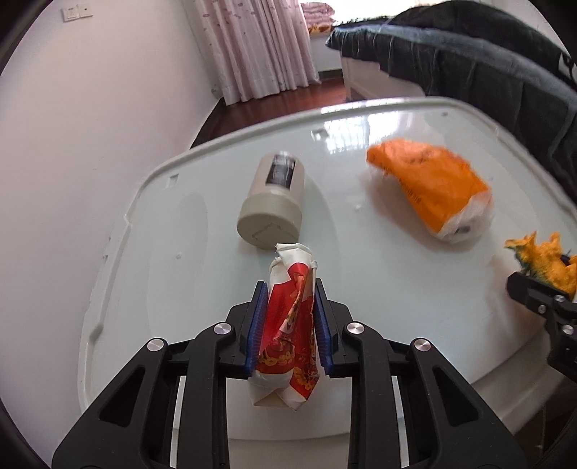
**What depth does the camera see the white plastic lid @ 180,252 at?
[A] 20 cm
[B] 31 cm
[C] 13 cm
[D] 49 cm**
A

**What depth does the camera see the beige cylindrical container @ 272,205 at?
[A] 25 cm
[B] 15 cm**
B

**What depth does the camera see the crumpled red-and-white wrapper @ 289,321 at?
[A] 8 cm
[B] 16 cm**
A

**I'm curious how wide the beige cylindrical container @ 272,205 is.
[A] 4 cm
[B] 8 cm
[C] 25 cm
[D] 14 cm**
A

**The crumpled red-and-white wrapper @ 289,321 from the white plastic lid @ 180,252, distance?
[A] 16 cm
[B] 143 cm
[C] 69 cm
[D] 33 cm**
A

